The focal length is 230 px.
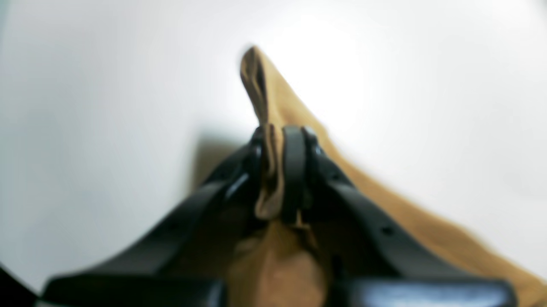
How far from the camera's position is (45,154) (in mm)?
143

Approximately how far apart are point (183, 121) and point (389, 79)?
18.9 centimetres

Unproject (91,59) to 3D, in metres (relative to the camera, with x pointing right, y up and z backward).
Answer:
(-0.128, 0.066, -0.157)

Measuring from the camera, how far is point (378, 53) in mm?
223

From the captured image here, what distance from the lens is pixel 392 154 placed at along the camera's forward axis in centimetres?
20.9

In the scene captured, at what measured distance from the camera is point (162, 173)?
0.522 ft

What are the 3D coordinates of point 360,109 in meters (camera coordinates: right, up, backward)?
(0.073, 0.041, -0.208)

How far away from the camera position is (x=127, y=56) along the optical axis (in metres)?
0.164

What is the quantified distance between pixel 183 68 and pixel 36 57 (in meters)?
0.091

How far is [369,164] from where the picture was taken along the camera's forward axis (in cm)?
20.2

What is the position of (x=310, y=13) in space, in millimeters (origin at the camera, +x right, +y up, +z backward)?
(30, 131, -212)

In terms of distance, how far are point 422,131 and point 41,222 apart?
30.3 cm

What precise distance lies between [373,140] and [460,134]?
110mm

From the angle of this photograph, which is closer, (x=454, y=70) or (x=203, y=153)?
(x=203, y=153)

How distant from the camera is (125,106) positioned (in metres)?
0.159

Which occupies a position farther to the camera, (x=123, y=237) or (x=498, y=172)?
(x=498, y=172)

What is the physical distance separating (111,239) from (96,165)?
0.049m

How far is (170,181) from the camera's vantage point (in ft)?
0.524

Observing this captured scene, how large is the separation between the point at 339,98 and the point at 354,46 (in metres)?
0.057

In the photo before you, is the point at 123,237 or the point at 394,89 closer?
the point at 123,237

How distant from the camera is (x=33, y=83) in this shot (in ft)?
0.481
